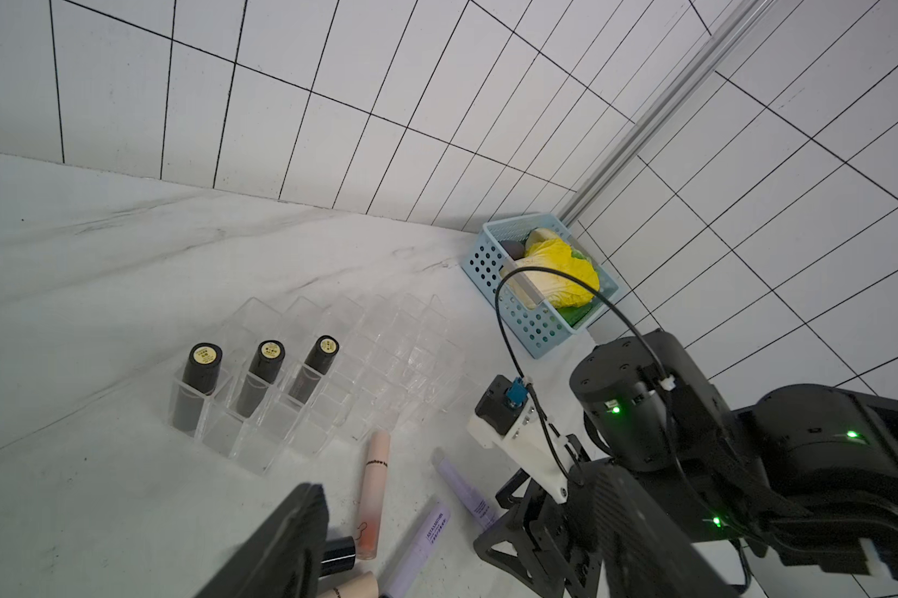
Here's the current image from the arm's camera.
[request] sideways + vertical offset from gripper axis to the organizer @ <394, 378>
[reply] To center the organizer @ <394, 378> on the tool axis, the gripper moves 4.9 cm to the left and 17.6 cm down.
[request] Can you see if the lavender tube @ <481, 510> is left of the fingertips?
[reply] No
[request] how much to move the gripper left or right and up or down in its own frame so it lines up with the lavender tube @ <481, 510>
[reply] Move 4.0 cm to the right and 25.5 cm down.
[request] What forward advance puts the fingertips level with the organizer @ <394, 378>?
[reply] That'd be 25.1 cm.
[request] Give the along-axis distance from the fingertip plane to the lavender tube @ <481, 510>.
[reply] Something like 16.4 cm.
